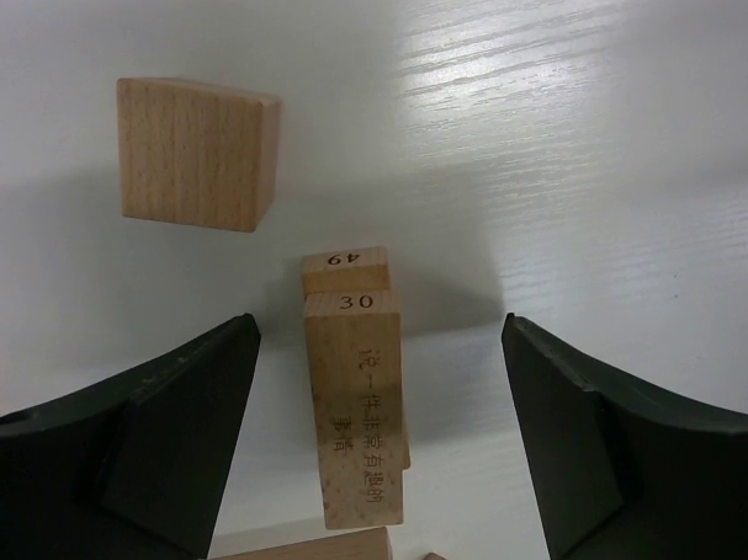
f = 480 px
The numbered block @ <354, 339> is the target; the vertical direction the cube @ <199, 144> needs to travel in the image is down.
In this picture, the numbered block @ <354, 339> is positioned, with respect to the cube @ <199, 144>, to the right.
